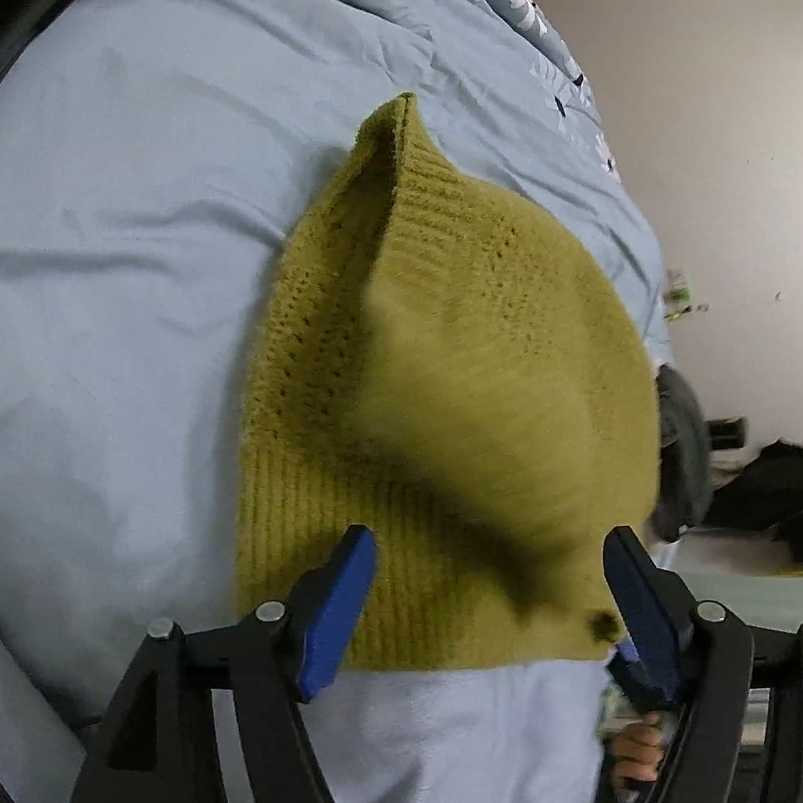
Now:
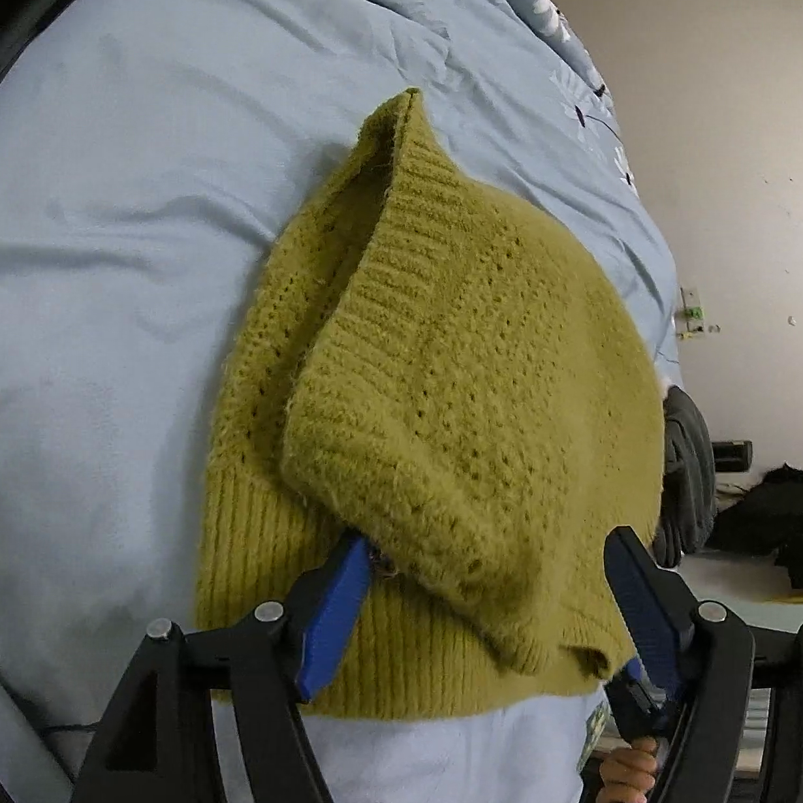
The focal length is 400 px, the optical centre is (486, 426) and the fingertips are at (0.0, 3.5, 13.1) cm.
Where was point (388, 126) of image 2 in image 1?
[386, 130]
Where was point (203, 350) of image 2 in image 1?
[224, 345]
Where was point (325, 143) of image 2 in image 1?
[325, 147]
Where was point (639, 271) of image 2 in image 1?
[625, 254]
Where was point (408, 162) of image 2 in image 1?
[411, 163]
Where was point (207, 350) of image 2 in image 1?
[228, 344]
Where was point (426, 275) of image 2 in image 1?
[440, 261]
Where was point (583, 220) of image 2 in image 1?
[570, 209]
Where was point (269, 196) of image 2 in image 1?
[277, 199]
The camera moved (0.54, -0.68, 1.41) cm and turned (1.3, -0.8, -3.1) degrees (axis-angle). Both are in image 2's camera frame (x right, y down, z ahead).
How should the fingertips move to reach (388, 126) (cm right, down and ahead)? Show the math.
In image 1: (386, 130)
Lens distortion: too large to triangulate
Estimated depth ≈ 13.5 cm
Right of the camera ≈ -4.3 cm
Down from the camera ≈ -13.1 cm
From the fingertips = (right, down, depth) - fingertips = (-4.3, -13.1, 13.5) - (0.0, 3.5, 13.1) = (-4.3, -16.6, 0.4) cm
Between the fingers? no
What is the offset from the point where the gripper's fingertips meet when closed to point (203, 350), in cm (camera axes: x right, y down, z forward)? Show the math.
In image 1: (224, 345)
Lens distortion: too large to triangulate
Estimated depth ≈ 11.9 cm
Right of the camera ≈ -10.5 cm
Down from the camera ≈ -2.8 cm
From the fingertips = (right, down, depth) - fingertips = (-10.5, -2.8, 11.9) - (0.0, 3.5, 13.1) = (-10.5, -6.3, -1.2) cm
Between the fingers? no
